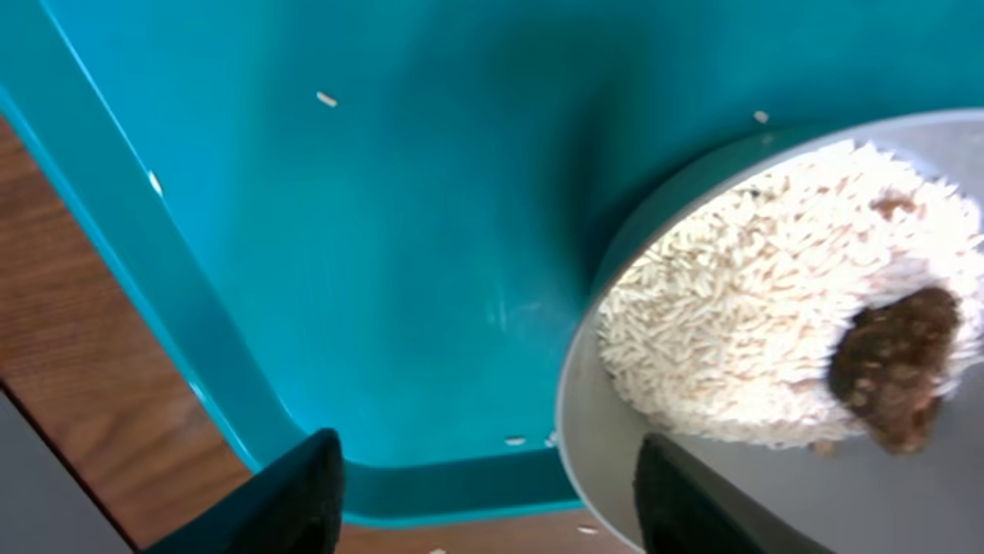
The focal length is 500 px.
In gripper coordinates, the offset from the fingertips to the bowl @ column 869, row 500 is 10 cm right, 4 cm down and 2 cm forward.
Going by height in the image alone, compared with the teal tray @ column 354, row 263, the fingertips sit lower.
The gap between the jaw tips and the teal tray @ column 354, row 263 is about 8 cm.
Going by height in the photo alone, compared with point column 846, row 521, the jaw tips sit higher.
